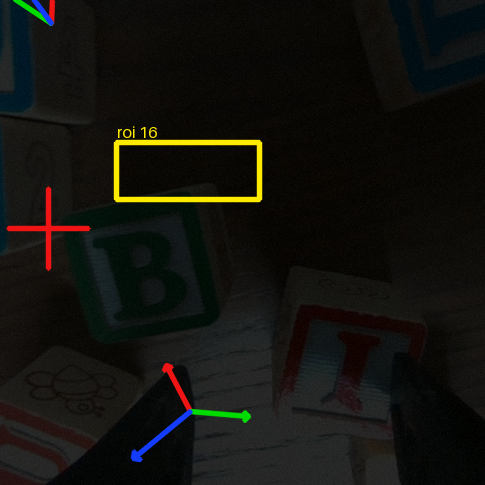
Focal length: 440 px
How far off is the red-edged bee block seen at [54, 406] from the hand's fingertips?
about 0.06 m
